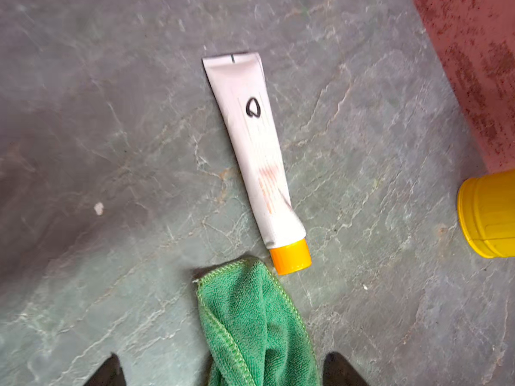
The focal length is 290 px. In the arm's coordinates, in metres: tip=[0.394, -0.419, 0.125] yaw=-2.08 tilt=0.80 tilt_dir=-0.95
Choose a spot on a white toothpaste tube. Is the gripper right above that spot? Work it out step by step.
White toothpaste tube: at (234, 71)
Spot straight below the gripper: (161, 324)
Error right in the picture ≈ 0.047 m
Error up in the picture ≈ 0.181 m
Picture right, in the arm's axes = (cos(yaw), sin(yaw)) = (cos(-2.08), sin(-2.08)) = (-0.487, -0.873)
Picture up, in the arm's axes = (-sin(yaw), cos(yaw)) = (0.873, -0.487)
Move = error right × picture right + error up × picture up = 0.047 × (-0.487, -0.873) + 0.181 × (0.873, -0.487) = (0.135, -0.129) m
New position = tip + move = (0.394, -0.419) + (0.135, -0.129) = (0.529, -0.548) m
Length of the move = √(0.135² + (-0.129)²) = 0.187 m
Lined up (within 0.02 m)? 0.187 ≥ 0.02, so no
